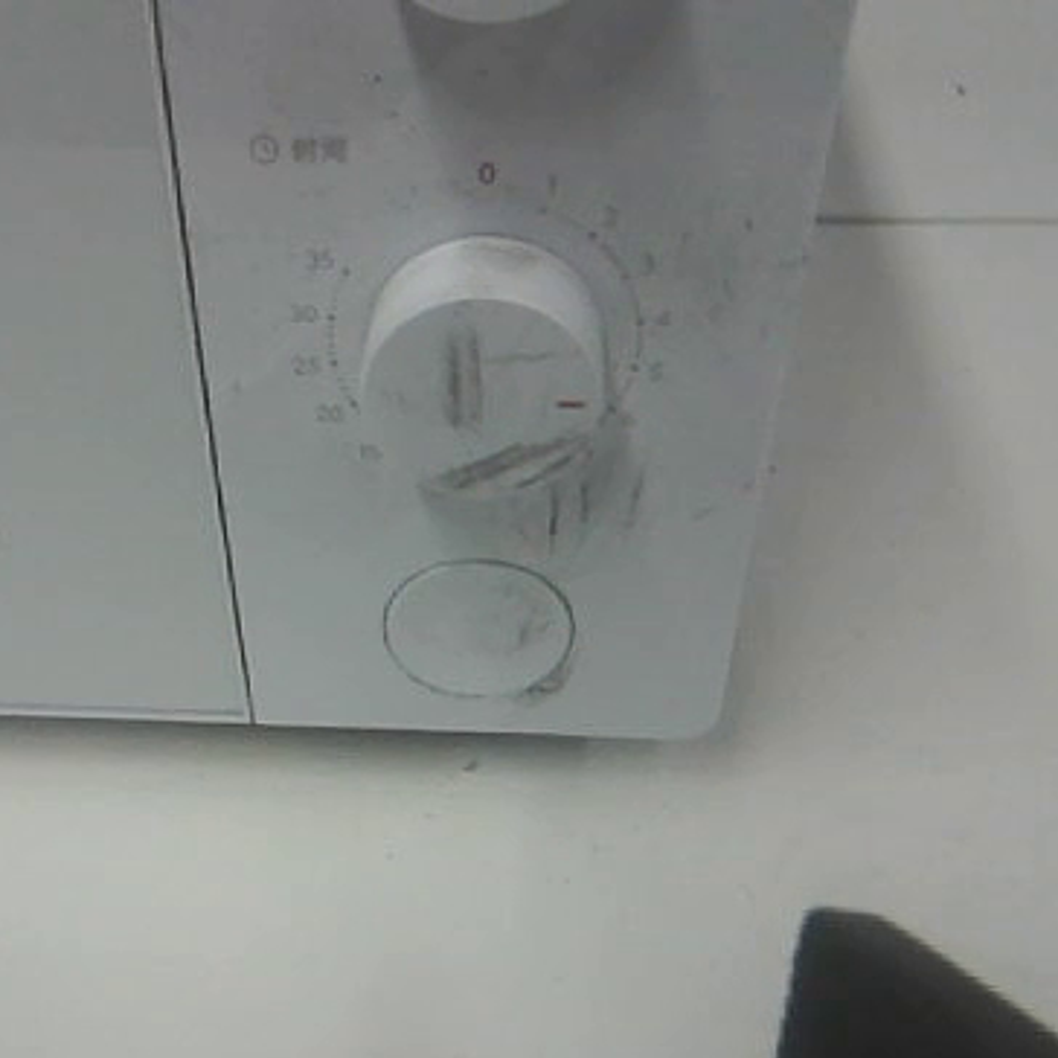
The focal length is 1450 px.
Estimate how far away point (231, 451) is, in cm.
24.9
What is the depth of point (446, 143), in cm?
20.7
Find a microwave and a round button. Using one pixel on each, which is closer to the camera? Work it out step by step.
Microwave: at (193, 361), depth ≈ 23.7 cm
Round button: at (469, 626), depth ≈ 27.0 cm
Comparison: 23.7 < 27.0
Answer: microwave
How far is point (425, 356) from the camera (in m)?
0.212
